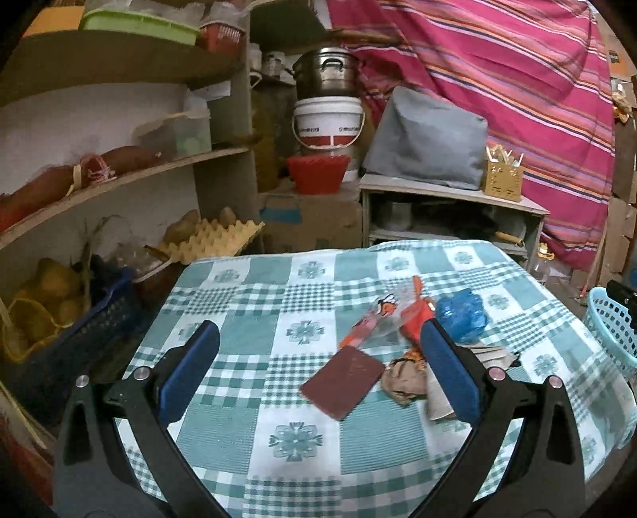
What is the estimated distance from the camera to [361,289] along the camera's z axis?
1.278ft

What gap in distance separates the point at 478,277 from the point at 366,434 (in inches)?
13.95

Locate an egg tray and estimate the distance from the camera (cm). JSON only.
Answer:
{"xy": [211, 238], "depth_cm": 71.3}

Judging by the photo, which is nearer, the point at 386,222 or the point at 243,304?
the point at 243,304

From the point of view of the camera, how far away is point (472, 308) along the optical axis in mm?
209

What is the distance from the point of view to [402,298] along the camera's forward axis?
27.2 cm

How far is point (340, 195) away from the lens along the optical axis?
800mm

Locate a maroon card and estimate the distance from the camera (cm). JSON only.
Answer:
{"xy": [342, 381], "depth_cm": 22.8}

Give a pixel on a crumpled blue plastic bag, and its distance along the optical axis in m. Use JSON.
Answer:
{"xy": [462, 315], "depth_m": 0.202}

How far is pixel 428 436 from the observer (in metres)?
0.165

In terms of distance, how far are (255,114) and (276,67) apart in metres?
0.383

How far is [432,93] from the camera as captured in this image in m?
0.867

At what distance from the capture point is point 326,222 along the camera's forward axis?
0.775 meters

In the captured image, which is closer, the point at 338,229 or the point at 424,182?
the point at 338,229

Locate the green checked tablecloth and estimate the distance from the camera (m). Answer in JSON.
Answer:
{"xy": [295, 438], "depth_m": 0.179}

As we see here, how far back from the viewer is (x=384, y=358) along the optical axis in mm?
264

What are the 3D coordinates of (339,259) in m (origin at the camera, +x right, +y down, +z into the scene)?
(0.039, 0.010, 0.459)

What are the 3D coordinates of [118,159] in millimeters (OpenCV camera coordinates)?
(-406, -191, 347)

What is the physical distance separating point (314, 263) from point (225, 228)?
1.496 feet

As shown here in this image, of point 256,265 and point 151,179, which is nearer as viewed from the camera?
point 256,265

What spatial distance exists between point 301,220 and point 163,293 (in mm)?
483
